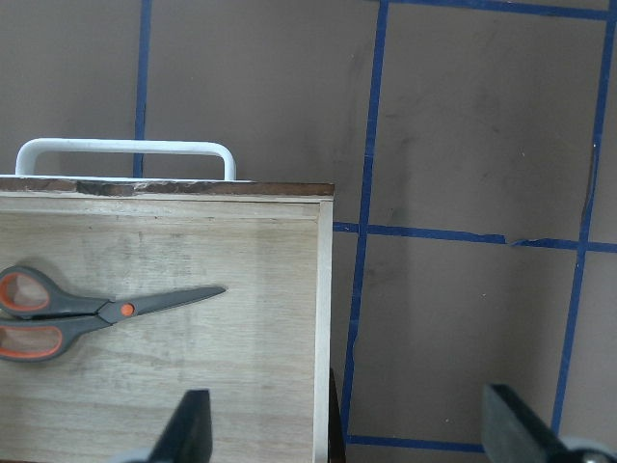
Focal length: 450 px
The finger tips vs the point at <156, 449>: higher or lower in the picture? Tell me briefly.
In the picture, the finger tips appear higher than the point at <156, 449>.
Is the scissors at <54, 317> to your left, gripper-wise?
Yes.
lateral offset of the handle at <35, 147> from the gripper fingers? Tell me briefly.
That's 22.4 centimetres left.
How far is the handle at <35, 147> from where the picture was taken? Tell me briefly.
Estimated at 34.0 centimetres.
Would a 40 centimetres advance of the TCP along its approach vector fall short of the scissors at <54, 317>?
No.
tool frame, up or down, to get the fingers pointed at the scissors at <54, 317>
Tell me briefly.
It's down.
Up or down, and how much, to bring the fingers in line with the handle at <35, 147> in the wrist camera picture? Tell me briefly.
Should be 10.6 centimetres up.
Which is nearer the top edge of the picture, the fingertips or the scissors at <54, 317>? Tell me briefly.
The scissors at <54, 317> is closer to the top edge than the fingertips.
